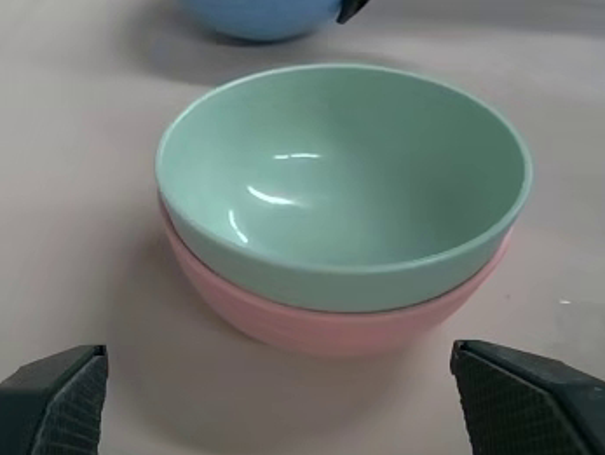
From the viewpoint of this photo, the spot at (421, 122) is 30.2 centimeters away.
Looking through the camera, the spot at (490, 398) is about 9.3 centimeters away.
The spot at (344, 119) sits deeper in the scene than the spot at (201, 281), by 7.7 centimeters.
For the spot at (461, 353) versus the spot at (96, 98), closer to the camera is the spot at (461, 353).
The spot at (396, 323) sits 23.3 centimeters from the camera.
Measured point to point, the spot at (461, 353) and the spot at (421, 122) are 20.8 centimeters apart.
